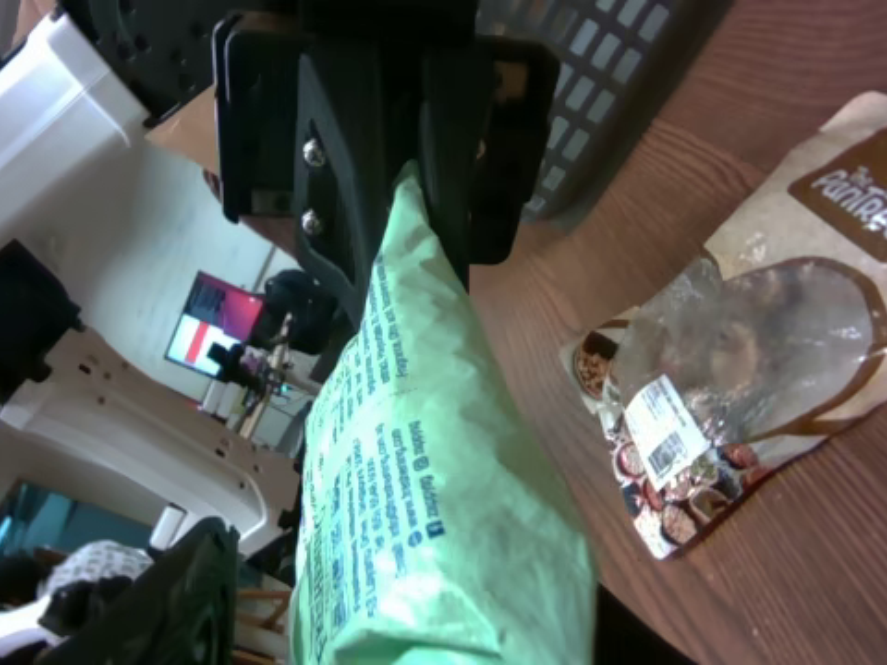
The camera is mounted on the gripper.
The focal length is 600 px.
Question: From the fingertips, how far forward (along the gripper axis) is the snack bag at pixel (821, 313)? Report lengths in meters. Use a full sentence.
Answer: The gripper's remaining advance to be level with the snack bag at pixel (821, 313) is 0.17 meters.

Question: Which side of the fingers is the snack bag at pixel (821, 313) on, and how far over? Report lengths in meters. Use a full sentence.
Answer: Laterally, the snack bag at pixel (821, 313) lies away from the gripper tips by 0.19 meters to the right.

